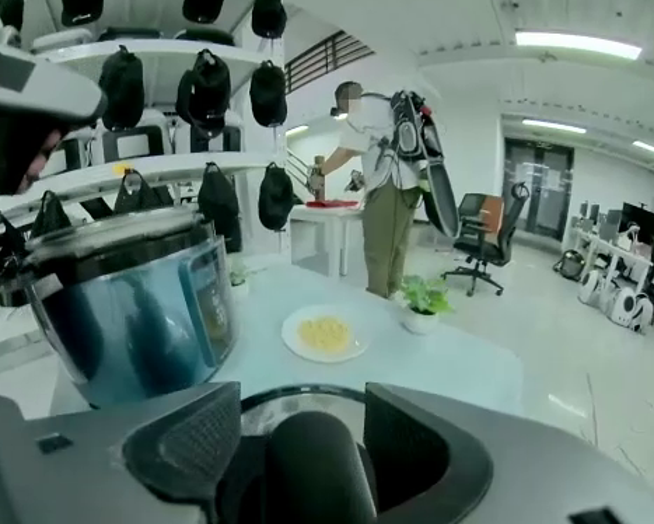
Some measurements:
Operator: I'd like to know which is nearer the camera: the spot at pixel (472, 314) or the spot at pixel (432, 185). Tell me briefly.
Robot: The spot at pixel (432, 185) is closer to the camera.
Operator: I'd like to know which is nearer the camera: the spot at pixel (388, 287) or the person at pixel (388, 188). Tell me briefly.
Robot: The person at pixel (388, 188) is closer to the camera.
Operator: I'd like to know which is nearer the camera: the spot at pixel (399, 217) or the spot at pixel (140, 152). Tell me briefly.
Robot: The spot at pixel (140, 152) is closer to the camera.
